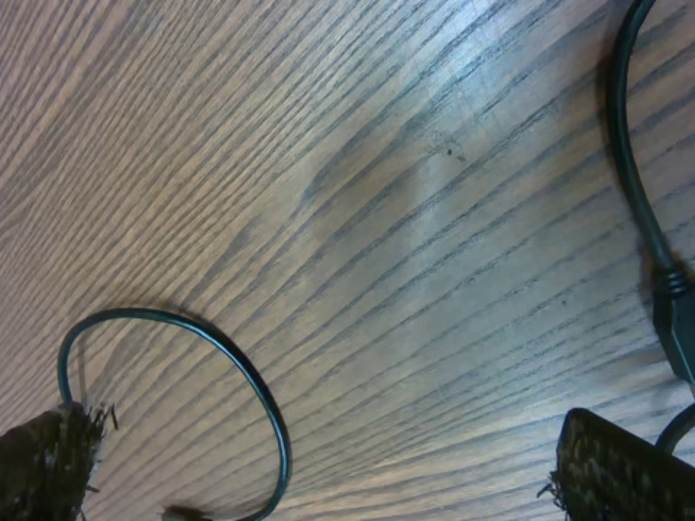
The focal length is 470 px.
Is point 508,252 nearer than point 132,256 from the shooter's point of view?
Yes

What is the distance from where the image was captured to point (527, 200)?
0.147m

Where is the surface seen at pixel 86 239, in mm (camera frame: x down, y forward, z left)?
(-10, 223, 127)

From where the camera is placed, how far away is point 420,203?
15.9 cm

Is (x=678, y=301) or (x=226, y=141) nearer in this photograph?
(x=678, y=301)

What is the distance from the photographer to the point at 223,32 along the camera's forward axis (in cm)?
15.9

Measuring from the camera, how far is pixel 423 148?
0.152 metres

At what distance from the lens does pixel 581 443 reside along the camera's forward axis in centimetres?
9.0

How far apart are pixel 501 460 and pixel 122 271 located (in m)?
0.188

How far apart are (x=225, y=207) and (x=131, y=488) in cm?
22.2

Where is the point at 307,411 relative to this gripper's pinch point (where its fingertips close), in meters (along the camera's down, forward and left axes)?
(0.035, 0.120, 0.015)

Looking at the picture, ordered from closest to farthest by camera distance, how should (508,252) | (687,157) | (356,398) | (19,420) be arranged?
(687,157)
(508,252)
(356,398)
(19,420)

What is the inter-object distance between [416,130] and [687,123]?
7.3cm

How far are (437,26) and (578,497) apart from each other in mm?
124

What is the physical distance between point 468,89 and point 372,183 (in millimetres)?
43

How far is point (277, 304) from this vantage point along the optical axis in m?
0.197

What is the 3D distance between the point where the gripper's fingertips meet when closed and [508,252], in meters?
0.090

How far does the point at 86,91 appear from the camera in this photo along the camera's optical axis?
19.0 centimetres

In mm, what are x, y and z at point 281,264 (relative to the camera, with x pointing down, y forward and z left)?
(1, 188, 27)

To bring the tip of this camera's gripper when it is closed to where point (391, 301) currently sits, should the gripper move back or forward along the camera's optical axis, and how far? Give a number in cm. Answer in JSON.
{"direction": "forward", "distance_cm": 8.3}

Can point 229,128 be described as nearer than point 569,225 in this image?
No

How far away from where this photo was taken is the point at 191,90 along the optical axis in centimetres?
17.2

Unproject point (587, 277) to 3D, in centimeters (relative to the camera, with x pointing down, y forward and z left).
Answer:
(0.5, 15.0, -7.6)

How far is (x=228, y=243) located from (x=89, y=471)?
0.369ft

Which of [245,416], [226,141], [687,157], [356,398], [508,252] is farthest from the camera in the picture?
[245,416]

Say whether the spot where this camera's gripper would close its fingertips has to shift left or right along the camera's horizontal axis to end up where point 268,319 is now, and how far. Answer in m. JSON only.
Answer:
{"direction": "left", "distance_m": 0.031}

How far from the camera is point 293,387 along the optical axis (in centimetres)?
21.2
